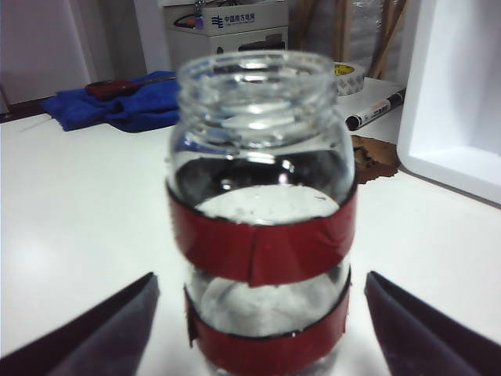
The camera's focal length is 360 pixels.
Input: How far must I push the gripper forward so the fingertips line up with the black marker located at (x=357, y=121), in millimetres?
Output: 317 mm.
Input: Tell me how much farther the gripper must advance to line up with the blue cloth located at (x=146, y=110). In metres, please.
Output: 0.337 m.
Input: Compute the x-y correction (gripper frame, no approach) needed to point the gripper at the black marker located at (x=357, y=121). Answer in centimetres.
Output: Right by 11.6 cm, down by 6.3 cm.
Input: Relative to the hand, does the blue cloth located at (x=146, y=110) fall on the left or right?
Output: Left.
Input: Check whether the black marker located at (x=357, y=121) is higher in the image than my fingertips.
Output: Yes.
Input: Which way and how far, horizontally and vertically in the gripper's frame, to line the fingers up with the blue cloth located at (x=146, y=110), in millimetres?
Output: Left by 124 mm, down by 59 mm.
